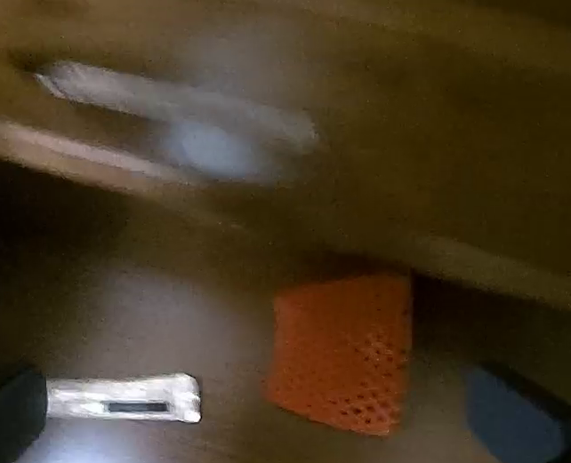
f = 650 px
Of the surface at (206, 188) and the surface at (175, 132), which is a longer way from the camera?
The surface at (206, 188).
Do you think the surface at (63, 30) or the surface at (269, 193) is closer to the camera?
The surface at (63, 30).
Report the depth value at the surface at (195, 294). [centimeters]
43.9 cm.
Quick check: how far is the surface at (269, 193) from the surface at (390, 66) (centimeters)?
12.8 cm.
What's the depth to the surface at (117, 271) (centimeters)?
44.8 cm.
